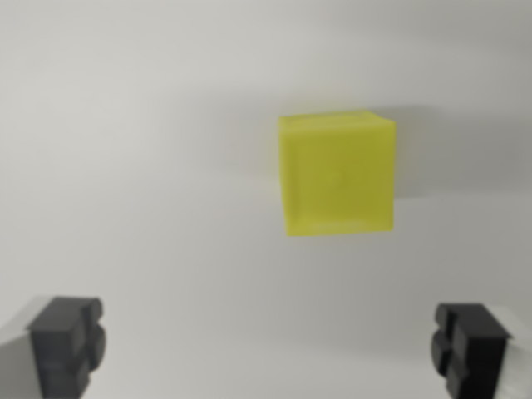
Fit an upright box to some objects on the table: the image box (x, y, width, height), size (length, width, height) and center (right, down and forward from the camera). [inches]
- yellow cube: [279, 111, 117, 124], [2.2, 2.2, 2.0], [1.4, -0.7, 9.0] in

